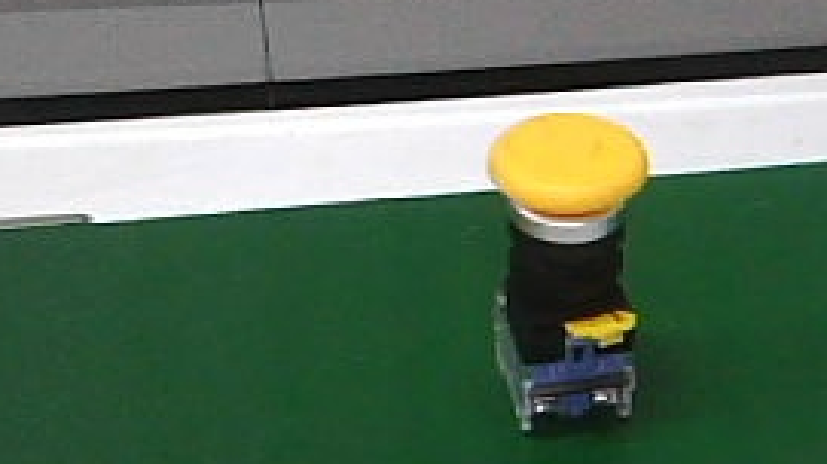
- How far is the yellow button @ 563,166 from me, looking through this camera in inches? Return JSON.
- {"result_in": 13.6}
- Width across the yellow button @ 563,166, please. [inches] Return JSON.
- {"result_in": 1.5}
